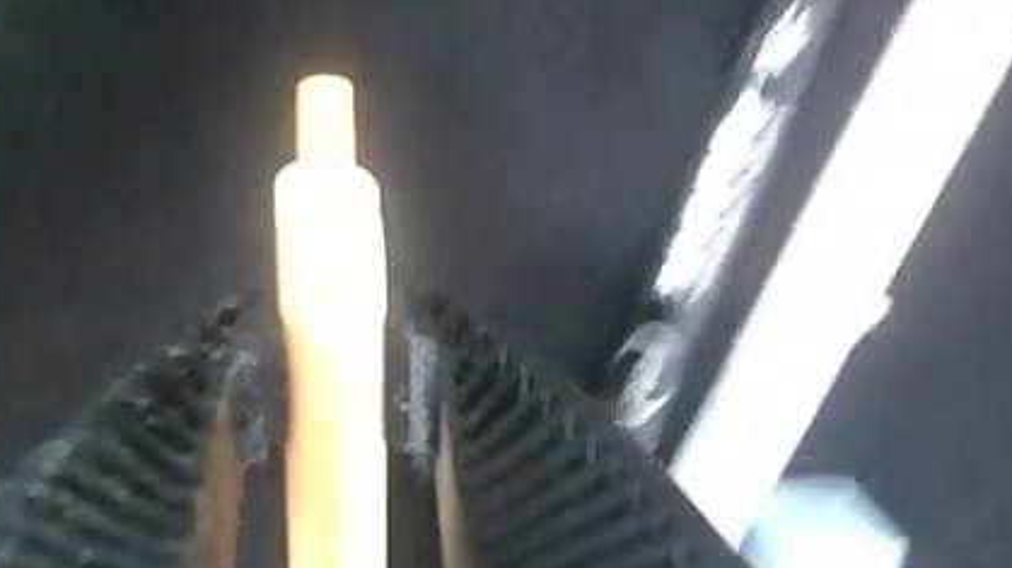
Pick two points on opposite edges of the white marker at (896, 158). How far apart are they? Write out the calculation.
Physical size ≈ 1.4 cm
Edge pixels: (844, 131), (942, 182)
Apparent size = √((942 - 844)² + (182 - 131)²) = 110 px
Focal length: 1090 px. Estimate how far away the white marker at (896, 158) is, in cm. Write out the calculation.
Depth = focal length × physical size / apparent size = 1090 × 1.4 / 110 = 13.9 cm
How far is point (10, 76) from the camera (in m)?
0.13
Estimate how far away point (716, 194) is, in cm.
13.7
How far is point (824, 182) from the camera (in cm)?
13.6
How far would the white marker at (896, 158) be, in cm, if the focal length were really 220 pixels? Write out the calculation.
Depth = focal length × physical size / apparent size = 220 × 1.4 / 110 = 2.8 cm
